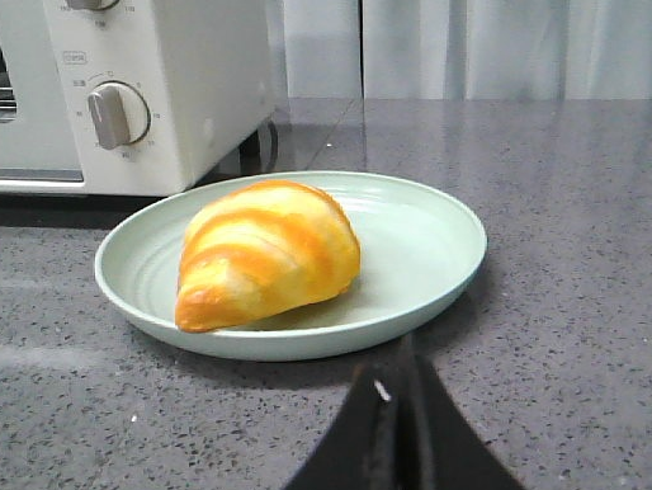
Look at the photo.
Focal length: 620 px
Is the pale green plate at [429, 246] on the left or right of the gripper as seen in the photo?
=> right
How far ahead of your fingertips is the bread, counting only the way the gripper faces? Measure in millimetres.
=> 141
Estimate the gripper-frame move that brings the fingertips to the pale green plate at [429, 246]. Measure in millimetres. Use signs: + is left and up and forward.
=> (-21, -60, 239)
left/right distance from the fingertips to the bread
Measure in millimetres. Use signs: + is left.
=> 52
